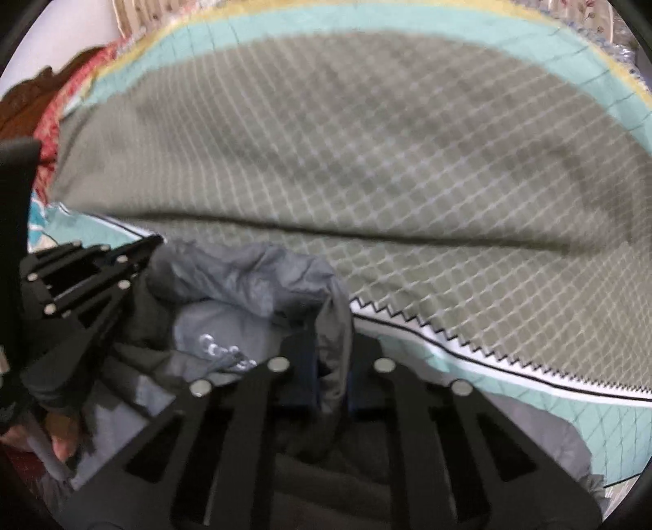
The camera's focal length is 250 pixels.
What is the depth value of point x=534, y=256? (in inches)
5.2 inches or so.

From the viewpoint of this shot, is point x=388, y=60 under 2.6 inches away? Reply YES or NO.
NO

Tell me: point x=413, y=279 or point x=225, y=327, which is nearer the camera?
That's point x=225, y=327.

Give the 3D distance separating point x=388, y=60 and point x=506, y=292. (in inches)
The distance is about 6.8 inches.

